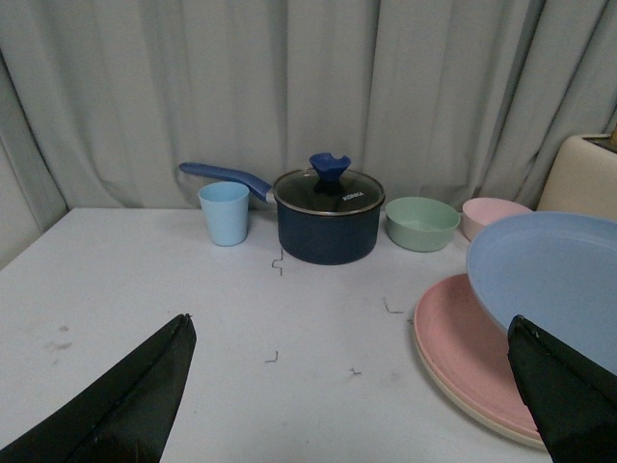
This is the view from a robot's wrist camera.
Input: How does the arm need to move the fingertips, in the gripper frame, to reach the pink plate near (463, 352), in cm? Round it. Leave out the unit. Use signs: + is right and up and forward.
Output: (+16, -25, +22)
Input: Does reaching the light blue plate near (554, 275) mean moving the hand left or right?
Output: right
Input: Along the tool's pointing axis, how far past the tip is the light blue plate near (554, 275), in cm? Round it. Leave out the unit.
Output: 25
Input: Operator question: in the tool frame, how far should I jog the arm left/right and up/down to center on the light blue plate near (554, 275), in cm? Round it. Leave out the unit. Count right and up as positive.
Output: (+25, -16)
